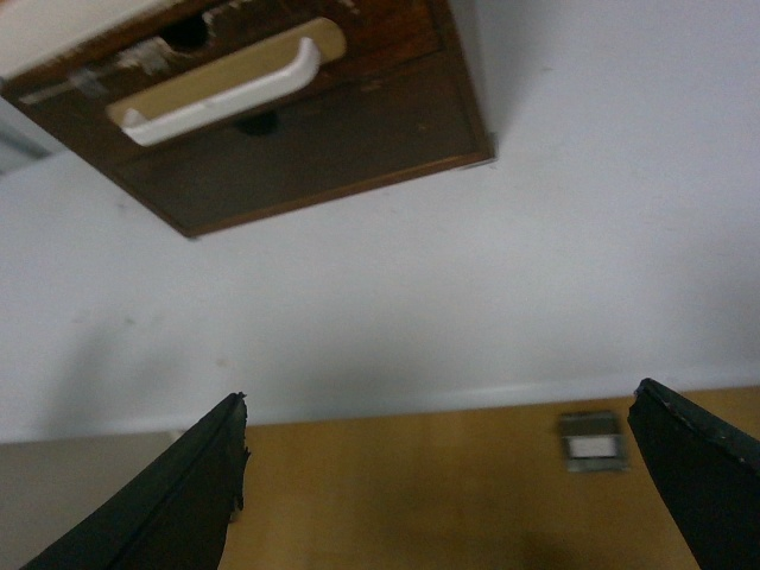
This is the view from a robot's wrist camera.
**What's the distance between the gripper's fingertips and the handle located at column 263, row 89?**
approx. 27.8 cm

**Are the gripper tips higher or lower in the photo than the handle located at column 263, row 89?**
lower

